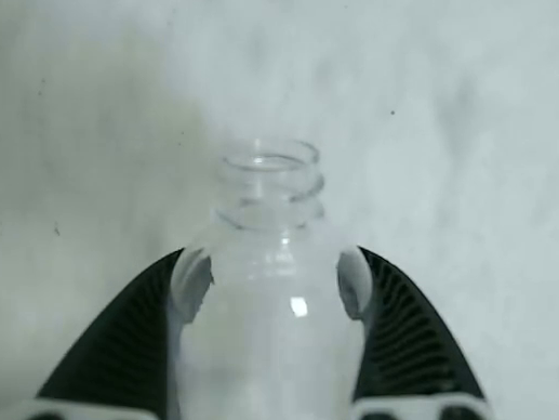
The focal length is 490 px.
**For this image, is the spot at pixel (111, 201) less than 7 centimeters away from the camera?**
no

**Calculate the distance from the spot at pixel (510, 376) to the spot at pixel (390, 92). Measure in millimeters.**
119 millimeters

